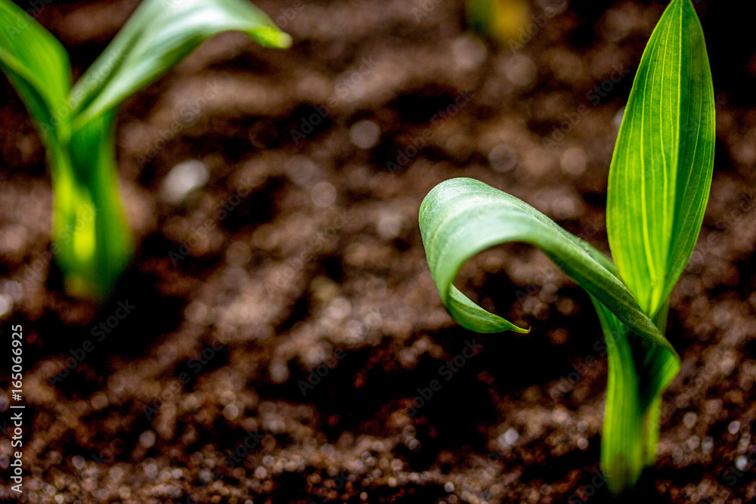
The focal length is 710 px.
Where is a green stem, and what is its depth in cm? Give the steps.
Pixel: (632, 399)
Endpoints: (623, 491), (665, 304)
Span in the image = sqrt((665 - 623)^2 + (491 - 304)^2) = 192 px
Physical span ≈ 2.5 cm
Depth = focal length * physical span / span in the image = 710 * 2.5 / 192 = 9.2 cm
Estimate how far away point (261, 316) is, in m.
0.13
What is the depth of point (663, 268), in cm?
8.7
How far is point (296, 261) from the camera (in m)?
0.14
